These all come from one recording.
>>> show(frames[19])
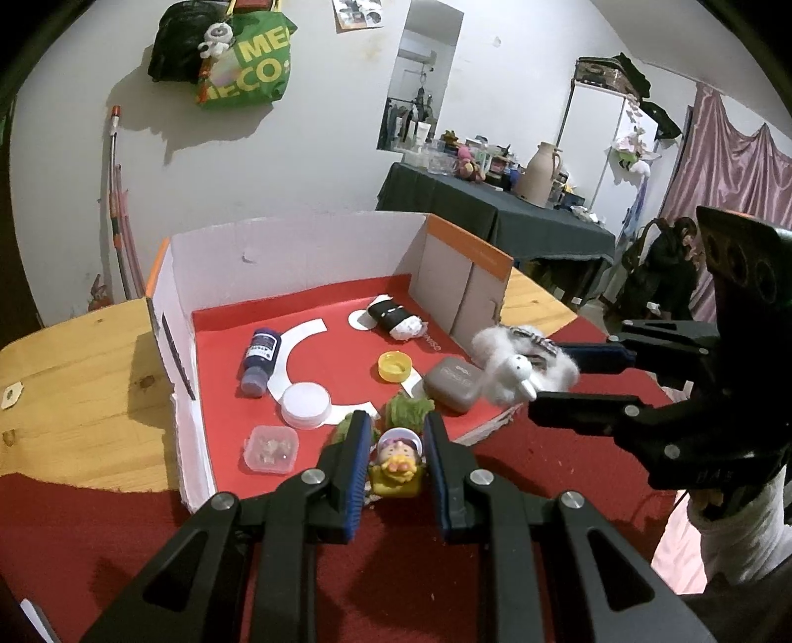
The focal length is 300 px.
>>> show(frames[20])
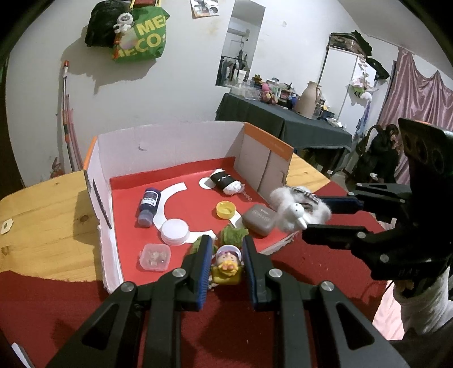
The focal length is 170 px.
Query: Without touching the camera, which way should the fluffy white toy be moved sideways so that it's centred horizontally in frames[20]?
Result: Left
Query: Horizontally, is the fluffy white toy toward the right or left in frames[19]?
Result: Right
